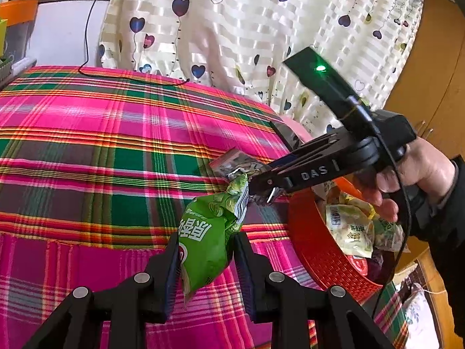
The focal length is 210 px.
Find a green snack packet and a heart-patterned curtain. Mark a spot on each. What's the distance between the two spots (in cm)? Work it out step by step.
Green snack packet: at (208, 239), depth ≈ 9.8 cm
Heart-patterned curtain: at (241, 20), depth ≈ 48.3 cm
Gap in the image plane ≈ 54.8 cm
Depth gap = 48.3 - 9.8 = 38.5 cm
Total distance = sqrt(gap in the image plane^2 + depth gap^2) = sqrt(54.8^2 + 38.5^2) = 67.0 cm
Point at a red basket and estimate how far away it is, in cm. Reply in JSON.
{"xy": [315, 249], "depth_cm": 20.5}
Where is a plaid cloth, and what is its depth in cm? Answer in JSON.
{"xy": [74, 148], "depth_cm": 21.4}
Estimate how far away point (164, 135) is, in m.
0.298
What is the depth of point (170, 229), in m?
0.194
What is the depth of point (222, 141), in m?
0.348
